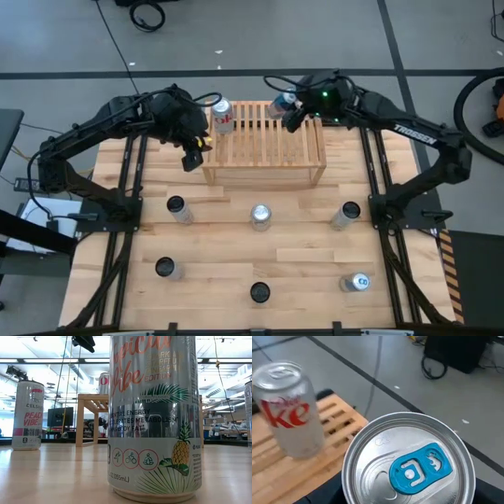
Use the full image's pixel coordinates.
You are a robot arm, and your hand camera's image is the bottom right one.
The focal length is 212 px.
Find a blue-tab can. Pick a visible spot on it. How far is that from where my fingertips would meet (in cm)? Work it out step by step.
Where the fingertips would meet: at (404, 477), depth ~ 10.9 cm
Blue-tab can: at (408, 493), depth ~ 8.0 cm
Forward = object depth - fingertip depth = 8.0 - 10.9 = -2.9 cm
Right of the fingertips ~ -0.1 cm
Down from the fingertips ~ 0.2 cm
Total distance = sqrt(forward**2 + right**2 + down**2) = sqrt((-2.9)**2 + (-0.1)**2 + 0.2**2) = 2.9 cm
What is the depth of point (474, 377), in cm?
230.7
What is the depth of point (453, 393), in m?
2.095
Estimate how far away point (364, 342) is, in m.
2.664
